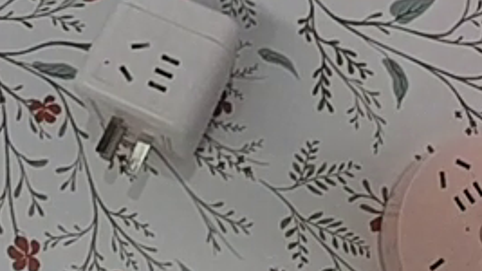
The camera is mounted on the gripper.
(1) If this photo were mirrored left to right, would the white cube adapter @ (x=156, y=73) end up on the left half?
(A) yes
(B) no
Solution: (B) no
(2) If a hand at the photo's centre retreats from the white cube adapter, does it go right or left?
(A) right
(B) left
Solution: (A) right
